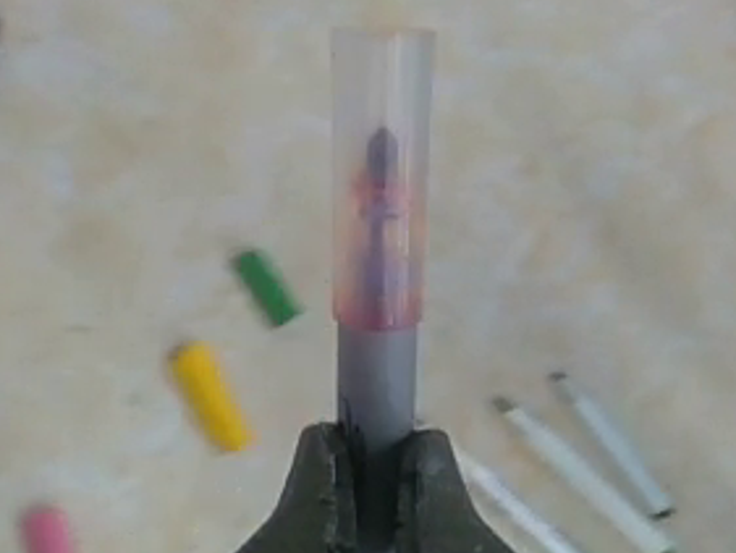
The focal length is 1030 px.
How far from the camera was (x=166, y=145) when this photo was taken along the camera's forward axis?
1.306ft

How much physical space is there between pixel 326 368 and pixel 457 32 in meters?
0.192

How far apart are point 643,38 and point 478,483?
0.294m

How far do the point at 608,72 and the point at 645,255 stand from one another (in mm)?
104

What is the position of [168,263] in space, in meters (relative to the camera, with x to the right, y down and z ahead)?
(-0.074, -0.005, 0.383)

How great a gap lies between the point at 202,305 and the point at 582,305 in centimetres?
19.6

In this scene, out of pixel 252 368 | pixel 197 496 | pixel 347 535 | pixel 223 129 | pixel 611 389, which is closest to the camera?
pixel 347 535

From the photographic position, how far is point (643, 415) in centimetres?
49.0

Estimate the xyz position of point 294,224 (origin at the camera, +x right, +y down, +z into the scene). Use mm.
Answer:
(-30, -21, 418)

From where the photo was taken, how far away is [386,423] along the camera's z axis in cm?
13.6

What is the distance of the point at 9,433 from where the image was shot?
0.333m

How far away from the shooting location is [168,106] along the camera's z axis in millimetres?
404

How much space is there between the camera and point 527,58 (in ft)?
1.718

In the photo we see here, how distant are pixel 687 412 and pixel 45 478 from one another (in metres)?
0.316

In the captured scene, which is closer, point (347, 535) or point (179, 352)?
point (347, 535)

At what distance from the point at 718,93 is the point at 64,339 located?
0.421 m

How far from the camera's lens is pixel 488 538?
10.1 cm

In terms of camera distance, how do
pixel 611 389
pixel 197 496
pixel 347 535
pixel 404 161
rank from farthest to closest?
pixel 611 389 → pixel 197 496 → pixel 404 161 → pixel 347 535

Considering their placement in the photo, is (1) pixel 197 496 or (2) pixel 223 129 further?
(2) pixel 223 129

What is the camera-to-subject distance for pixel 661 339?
20.18 inches

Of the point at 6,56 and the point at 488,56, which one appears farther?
the point at 488,56

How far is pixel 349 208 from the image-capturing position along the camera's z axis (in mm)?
131

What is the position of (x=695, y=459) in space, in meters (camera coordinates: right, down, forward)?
(0.162, 0.091, 0.499)
